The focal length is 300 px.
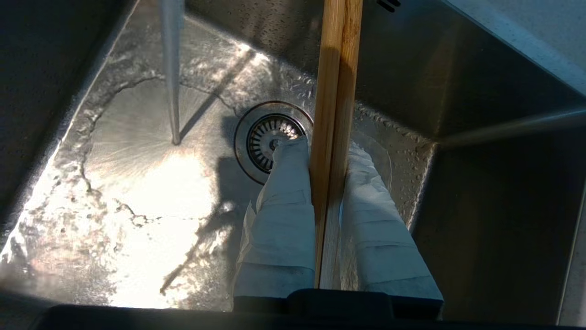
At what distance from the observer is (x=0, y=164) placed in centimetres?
27.6

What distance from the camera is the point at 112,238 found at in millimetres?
342

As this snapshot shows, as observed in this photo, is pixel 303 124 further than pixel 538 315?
Yes

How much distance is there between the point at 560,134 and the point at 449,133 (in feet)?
0.45

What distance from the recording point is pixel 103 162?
1.137 ft

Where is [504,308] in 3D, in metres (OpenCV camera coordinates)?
(0.214, 0.146, 0.298)

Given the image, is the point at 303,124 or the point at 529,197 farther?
the point at 303,124

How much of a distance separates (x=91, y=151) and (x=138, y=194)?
0.238 ft

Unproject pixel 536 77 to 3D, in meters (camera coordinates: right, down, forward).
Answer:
(0.233, -0.086, 0.282)

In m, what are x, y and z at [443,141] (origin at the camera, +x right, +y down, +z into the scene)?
(0.232, -0.038, 0.460)

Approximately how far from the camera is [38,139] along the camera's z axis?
1.030ft

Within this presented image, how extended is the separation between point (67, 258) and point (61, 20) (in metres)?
0.25

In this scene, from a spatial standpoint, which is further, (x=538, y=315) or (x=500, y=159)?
(x=500, y=159)

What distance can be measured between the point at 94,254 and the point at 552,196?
50.1 cm

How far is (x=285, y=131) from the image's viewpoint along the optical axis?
41.5 cm

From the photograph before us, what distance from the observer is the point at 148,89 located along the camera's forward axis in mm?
366

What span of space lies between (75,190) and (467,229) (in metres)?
0.48

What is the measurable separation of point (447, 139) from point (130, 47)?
0.46 meters

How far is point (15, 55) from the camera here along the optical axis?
243 millimetres

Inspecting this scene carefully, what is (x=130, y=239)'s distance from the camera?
347mm

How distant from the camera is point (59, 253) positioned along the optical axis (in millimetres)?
326
